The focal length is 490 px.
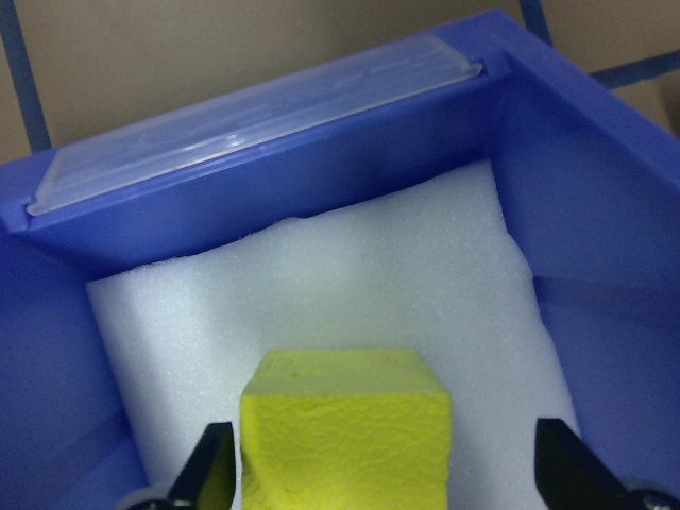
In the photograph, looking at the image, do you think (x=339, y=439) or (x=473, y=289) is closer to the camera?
(x=339, y=439)

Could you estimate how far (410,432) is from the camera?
13.4 cm

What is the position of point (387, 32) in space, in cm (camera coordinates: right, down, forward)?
(1.8, -9.6, 21.1)

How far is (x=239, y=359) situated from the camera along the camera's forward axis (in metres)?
0.196

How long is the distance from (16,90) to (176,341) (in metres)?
0.129

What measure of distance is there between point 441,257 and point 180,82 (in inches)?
5.23

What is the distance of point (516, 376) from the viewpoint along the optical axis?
0.638 ft

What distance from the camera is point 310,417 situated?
0.440ft

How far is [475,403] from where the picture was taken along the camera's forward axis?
7.66 inches

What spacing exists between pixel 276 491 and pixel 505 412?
10.2cm

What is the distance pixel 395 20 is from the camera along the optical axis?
8.30 inches

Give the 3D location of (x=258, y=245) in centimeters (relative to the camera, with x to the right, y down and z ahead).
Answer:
(-3.4, -0.4, 19.6)

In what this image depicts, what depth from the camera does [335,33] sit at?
0.687 feet

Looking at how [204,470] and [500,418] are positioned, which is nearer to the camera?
[204,470]

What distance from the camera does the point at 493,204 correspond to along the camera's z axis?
196 mm

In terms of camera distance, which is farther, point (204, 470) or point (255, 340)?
point (255, 340)

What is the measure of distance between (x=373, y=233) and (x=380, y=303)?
0.028 metres
